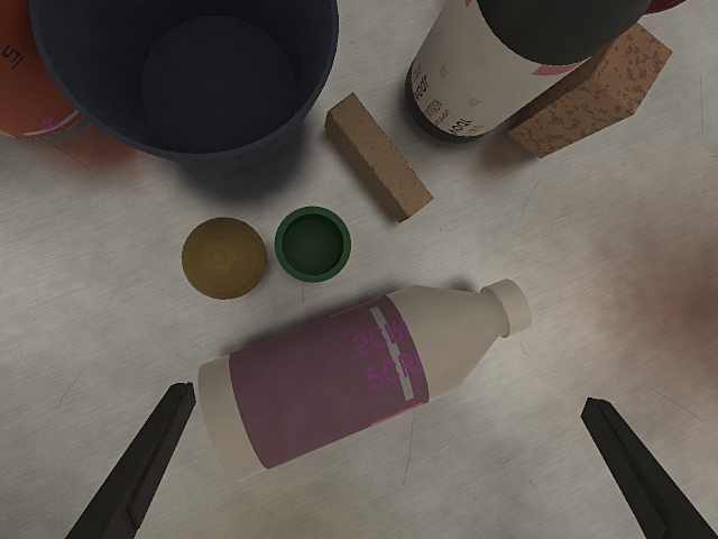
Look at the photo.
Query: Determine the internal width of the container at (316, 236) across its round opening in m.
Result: 0.032 m
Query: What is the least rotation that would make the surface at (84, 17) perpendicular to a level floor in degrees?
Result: 10°
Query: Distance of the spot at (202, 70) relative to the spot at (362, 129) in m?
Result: 0.097 m
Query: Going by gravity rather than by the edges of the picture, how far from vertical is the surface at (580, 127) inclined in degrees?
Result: 0°
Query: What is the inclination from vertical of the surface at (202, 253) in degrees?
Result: 68°
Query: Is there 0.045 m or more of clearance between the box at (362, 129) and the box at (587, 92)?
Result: Yes
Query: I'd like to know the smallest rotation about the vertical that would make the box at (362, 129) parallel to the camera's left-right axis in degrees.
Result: 51°
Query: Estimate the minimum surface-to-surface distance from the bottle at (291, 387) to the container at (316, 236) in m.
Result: 0.018 m
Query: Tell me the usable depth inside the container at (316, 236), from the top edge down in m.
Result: 0.024 m
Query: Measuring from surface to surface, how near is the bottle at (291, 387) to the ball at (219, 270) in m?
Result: 0.026 m
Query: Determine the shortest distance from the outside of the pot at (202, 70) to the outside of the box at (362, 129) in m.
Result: 0.011 m
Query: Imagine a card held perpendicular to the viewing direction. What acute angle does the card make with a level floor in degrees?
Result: 9°
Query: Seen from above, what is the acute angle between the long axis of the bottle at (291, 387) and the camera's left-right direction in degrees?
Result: 20°
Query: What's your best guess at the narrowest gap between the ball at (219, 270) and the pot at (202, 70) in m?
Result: 0.024 m
